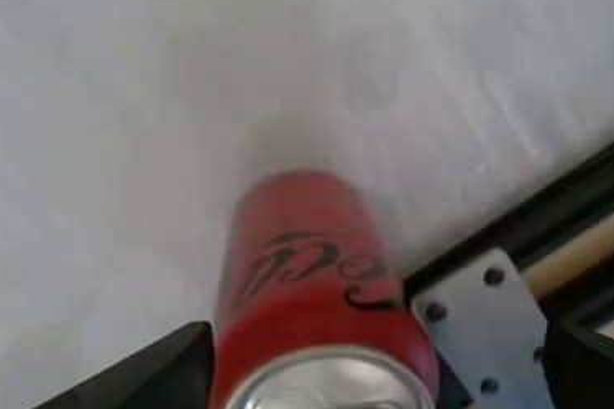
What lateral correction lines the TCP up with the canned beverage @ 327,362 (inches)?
Left 0.5 inches
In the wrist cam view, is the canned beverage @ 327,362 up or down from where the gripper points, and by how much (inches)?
Down 0.2 inches
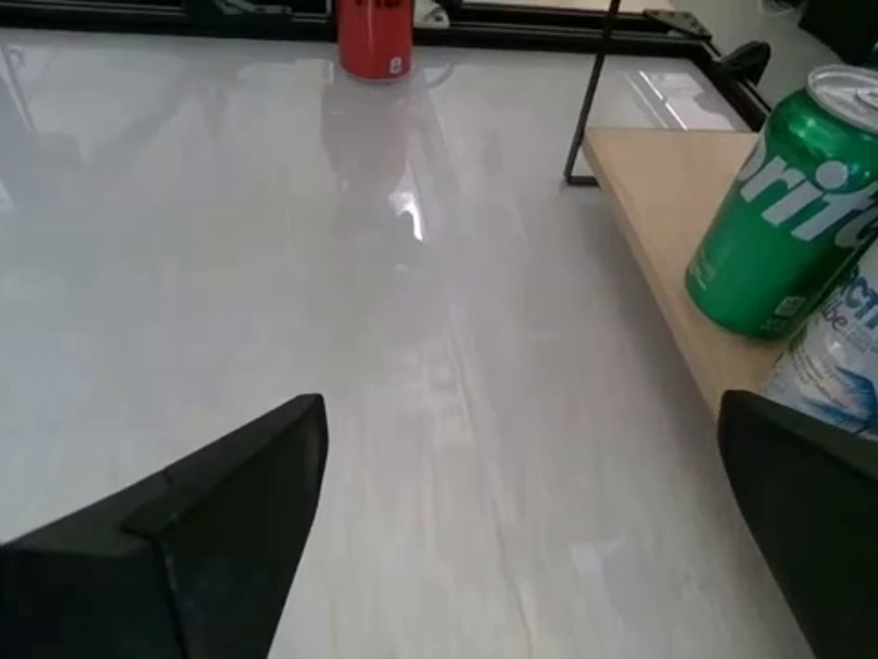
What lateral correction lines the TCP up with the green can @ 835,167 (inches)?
Right 5.4 inches
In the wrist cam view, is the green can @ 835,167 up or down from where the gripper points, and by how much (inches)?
Up 1.3 inches
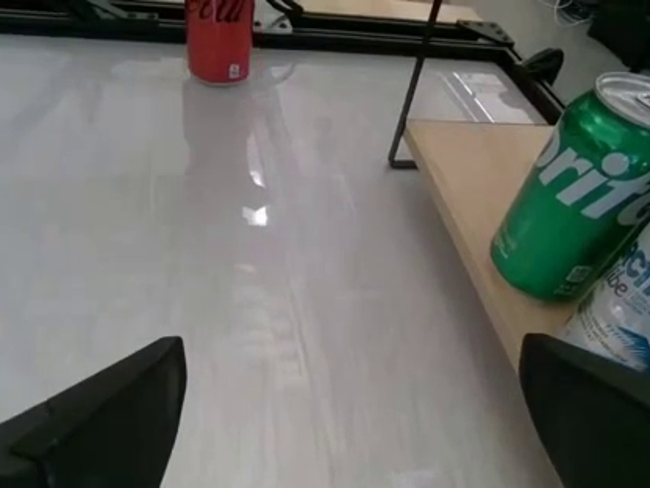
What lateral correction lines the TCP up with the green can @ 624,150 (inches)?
Right 5.5 inches
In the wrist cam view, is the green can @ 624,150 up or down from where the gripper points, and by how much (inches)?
Up 1.1 inches
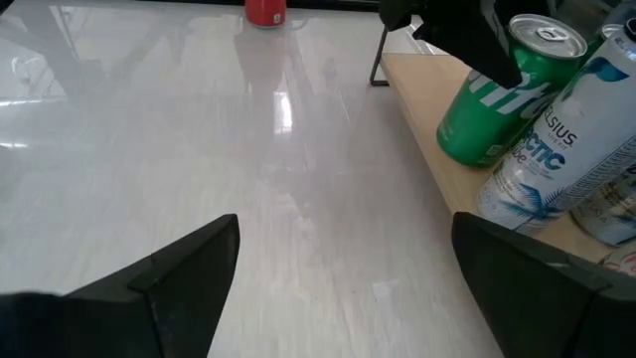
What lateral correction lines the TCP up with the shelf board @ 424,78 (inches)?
Right 4.9 inches
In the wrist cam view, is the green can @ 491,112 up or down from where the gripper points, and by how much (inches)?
Up 0.5 inches
